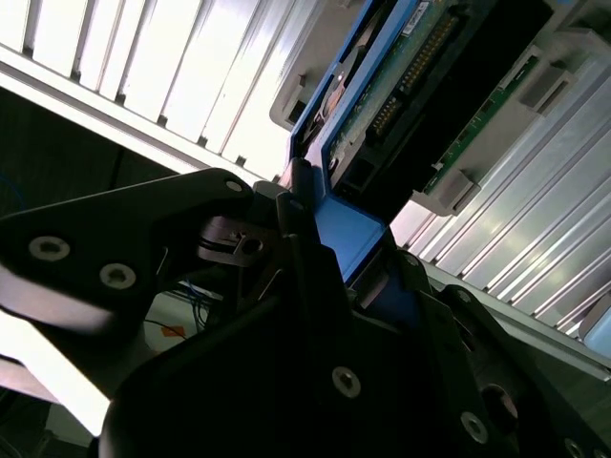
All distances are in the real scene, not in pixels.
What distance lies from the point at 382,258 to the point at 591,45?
0.279 metres

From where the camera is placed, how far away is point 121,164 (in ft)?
3.935

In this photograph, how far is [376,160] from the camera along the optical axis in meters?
0.133

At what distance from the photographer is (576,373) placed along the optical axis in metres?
1.850

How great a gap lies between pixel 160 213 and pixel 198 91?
10.82 inches

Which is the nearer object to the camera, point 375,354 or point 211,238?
point 375,354

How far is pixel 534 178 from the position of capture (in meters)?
0.369

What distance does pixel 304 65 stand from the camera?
312mm

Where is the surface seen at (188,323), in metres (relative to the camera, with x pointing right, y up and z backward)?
(-0.427, -0.358, -1.384)

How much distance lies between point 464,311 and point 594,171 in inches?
13.78

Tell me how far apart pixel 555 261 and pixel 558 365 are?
1813 mm

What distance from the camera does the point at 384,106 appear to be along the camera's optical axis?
131 mm

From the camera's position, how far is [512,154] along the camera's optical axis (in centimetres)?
35.6

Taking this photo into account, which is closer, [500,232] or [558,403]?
[558,403]

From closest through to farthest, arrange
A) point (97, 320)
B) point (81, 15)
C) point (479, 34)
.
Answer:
point (97, 320), point (479, 34), point (81, 15)

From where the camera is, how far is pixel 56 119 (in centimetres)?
113.8

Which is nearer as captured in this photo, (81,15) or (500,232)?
(81,15)

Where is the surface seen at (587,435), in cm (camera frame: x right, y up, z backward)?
(6.6, -4.9, -8.7)

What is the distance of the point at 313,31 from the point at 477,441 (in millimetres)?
304

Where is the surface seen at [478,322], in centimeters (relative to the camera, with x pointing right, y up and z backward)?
(5.1, -2.8, -11.1)

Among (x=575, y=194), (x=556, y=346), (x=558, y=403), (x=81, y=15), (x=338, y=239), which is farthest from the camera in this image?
(x=556, y=346)

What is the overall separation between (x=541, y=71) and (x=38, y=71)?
42.5 cm

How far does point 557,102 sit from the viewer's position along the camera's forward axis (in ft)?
1.013
